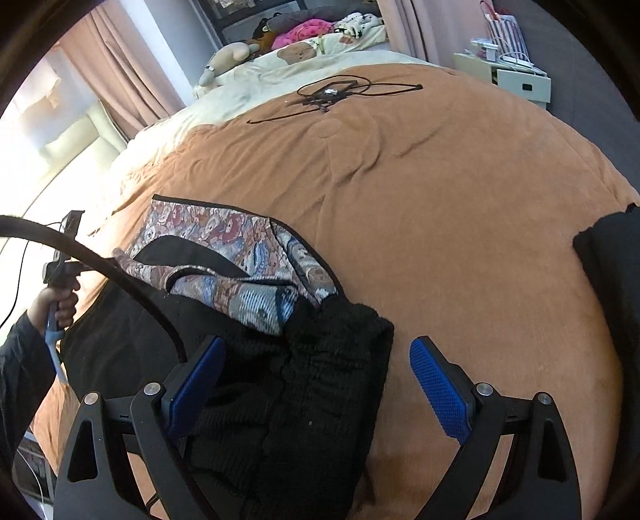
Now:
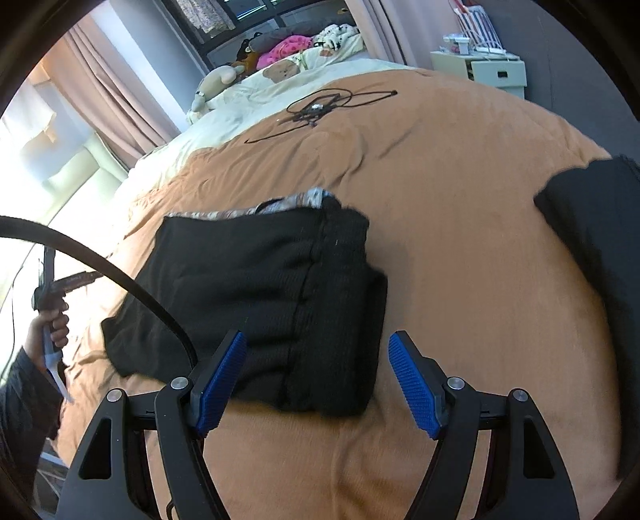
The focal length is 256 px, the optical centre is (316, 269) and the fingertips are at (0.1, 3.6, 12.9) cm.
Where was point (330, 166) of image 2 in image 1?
[340, 158]
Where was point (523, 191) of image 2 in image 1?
[559, 222]
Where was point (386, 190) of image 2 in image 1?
[406, 197]
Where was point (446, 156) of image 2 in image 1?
[476, 166]
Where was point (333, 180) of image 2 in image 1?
[342, 177]
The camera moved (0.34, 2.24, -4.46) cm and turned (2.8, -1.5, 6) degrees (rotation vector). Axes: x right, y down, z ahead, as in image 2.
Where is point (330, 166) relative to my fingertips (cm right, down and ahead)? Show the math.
In image 1: (340, 158)
Lens distortion: small
Without the rotation = (340, 158) rotated by (-2.8, 1.5, -6) degrees = (335, 170)
Parallax in x = 335 - 330 = 5 px, too small to triangulate
Depth ≈ 32.0 cm
Right of the camera ≈ 1.8 cm
Down from the camera ≈ -13.7 cm
From the fingertips = (right, down, depth) - fingertips = (1.8, -13.7, 32.0) - (0.1, 3.6, 12.9) = (1.7, -17.3, 19.1) cm
Would closing now pinch that exact spot? no
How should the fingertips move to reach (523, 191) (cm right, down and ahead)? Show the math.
In image 1: (559, 222)
Lens distortion: too large to triangulate
Depth ≈ 18.2 cm
Right of the camera ≈ 20.4 cm
Down from the camera ≈ -7.8 cm
From the fingertips = (right, down, depth) - fingertips = (20.4, -7.8, 18.2) - (0.1, 3.6, 12.9) = (20.3, -11.4, 5.3) cm
Would closing now pinch that exact spot? no
